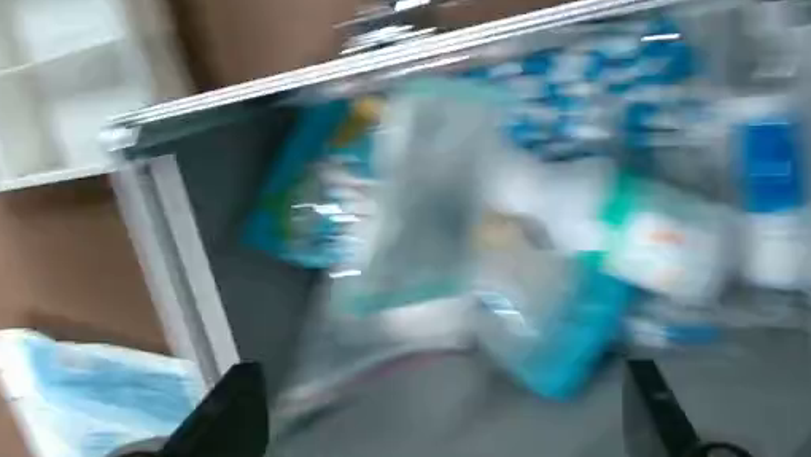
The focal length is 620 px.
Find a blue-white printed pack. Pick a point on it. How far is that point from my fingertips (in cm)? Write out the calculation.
Where the fingertips would meet: pixel (450, 366), depth ≈ 15.6 cm
Blue-white printed pack: pixel (585, 93), depth ≈ 26.8 cm
Ahead = object depth − fingertip depth = 26.8 − 15.6 = 11.2 cm
Right of the fingertips ≈ 5.3 cm
Down from the fingertips ≈ -8.0 cm
Total distance = √(ahead² + right² + down²) = √(11.2² + 5.3² + (-8.0)²) = 14.7 cm
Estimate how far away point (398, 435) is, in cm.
25.9
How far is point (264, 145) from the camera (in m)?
0.301
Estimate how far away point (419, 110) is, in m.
0.290
